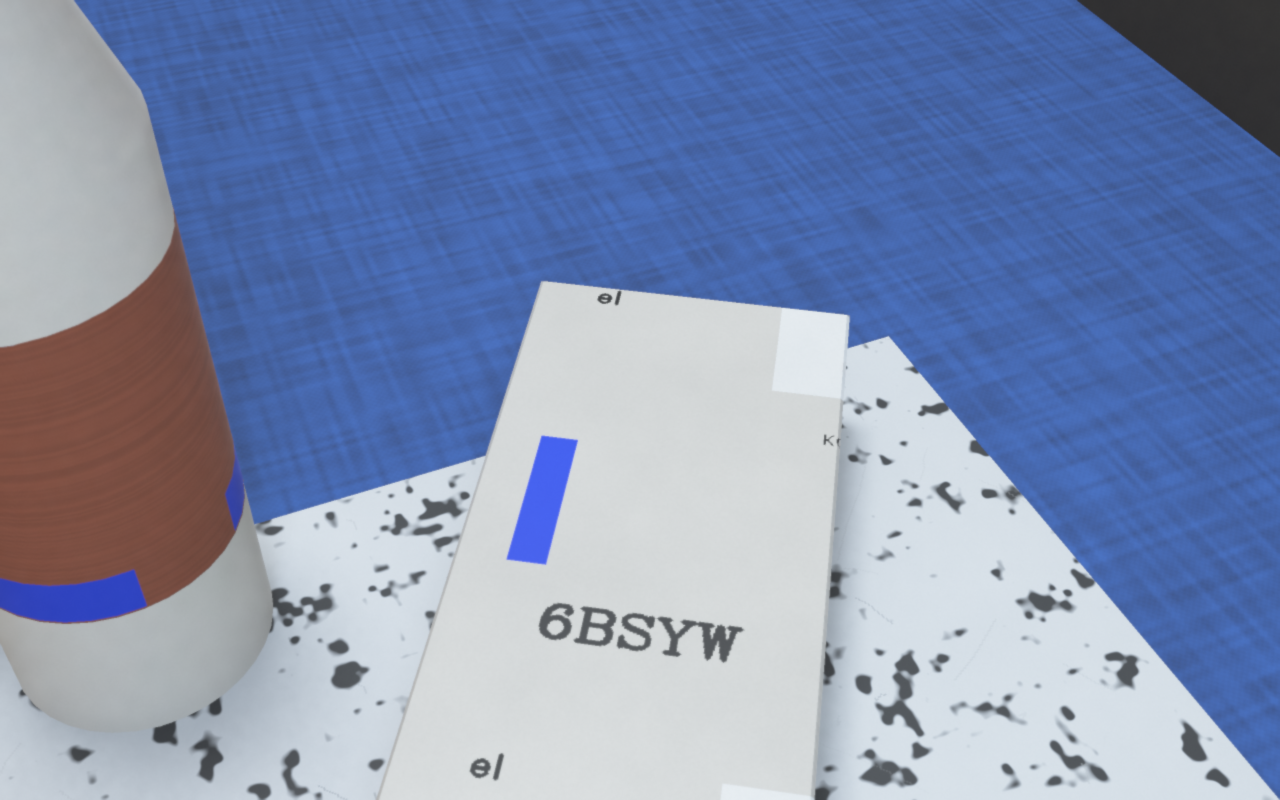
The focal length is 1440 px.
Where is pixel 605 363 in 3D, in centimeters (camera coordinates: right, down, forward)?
(-0.9, -0.9, 35.5)

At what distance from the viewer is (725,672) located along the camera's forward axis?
290mm

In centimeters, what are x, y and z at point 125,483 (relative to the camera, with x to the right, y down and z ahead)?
(-9.8, 1.6, 27.4)

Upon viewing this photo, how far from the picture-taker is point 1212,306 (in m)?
0.43

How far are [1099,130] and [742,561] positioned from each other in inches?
10.66

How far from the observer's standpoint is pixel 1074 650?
34.2cm

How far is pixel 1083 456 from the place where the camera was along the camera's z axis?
389 millimetres

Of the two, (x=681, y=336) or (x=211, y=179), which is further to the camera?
(x=211, y=179)

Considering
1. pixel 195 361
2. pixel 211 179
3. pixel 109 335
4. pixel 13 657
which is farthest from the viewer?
pixel 211 179

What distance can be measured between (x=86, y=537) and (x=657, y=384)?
0.14m

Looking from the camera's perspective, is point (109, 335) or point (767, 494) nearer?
point (109, 335)

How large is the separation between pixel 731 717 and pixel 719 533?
47 millimetres

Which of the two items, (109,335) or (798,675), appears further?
(798,675)

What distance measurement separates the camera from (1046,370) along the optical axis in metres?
0.41

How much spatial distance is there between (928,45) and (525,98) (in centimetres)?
15.5

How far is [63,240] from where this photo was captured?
0.24 meters

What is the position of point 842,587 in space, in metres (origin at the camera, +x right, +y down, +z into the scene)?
(0.050, 0.046, 0.355)

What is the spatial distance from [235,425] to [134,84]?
15.2cm

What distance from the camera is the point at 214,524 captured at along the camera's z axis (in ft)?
0.99

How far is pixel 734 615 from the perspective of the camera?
30.0 centimetres

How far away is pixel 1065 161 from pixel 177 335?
0.33 m

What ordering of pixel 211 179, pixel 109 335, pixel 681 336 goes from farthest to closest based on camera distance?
pixel 211 179, pixel 681 336, pixel 109 335

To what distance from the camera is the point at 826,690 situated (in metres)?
0.33
